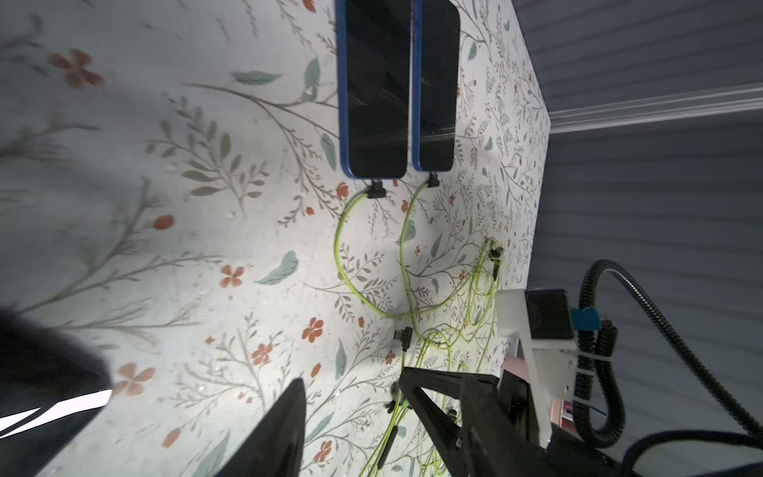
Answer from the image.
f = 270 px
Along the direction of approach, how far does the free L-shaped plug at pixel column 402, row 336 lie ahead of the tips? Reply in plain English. The forward distance from the fingertips along the tool axis to the free L-shaped plug at pixel column 402, row 336 is 13.5 cm.
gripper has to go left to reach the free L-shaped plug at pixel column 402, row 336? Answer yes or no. no
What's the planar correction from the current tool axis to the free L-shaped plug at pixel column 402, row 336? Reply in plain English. In the gripper's frame, pointing the fingers straight at the free L-shaped plug at pixel column 402, row 336 calls for a shift of 2.1 cm to the right and 11.5 cm down.
